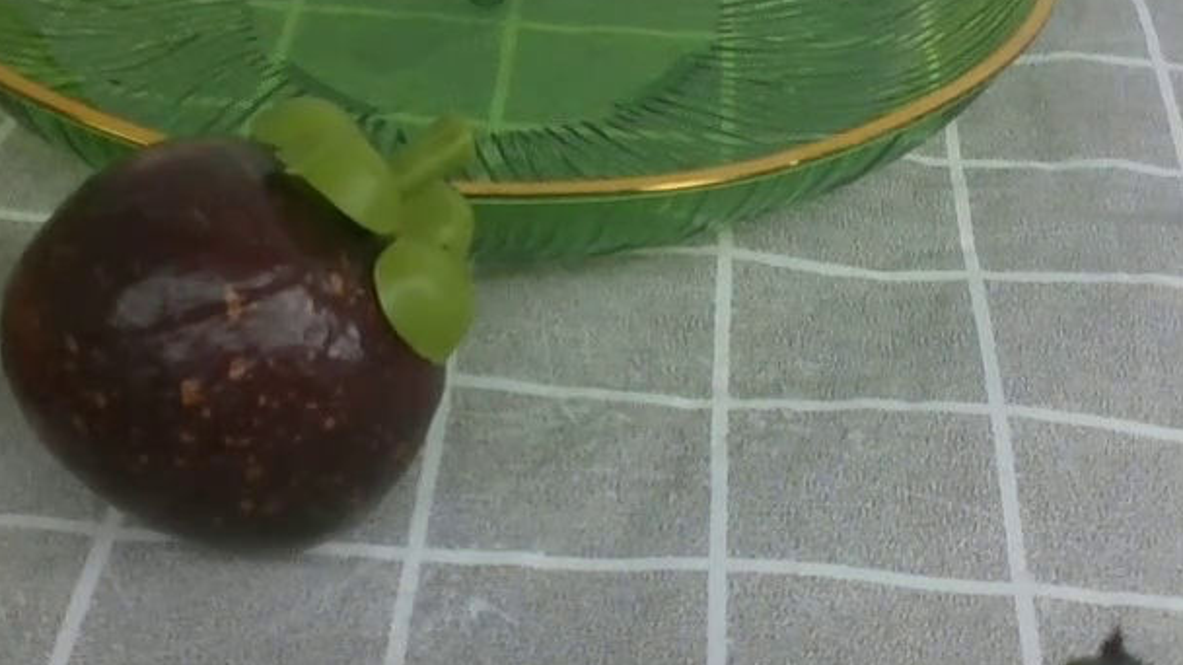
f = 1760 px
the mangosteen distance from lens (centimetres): 24.4
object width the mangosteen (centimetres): 6.7
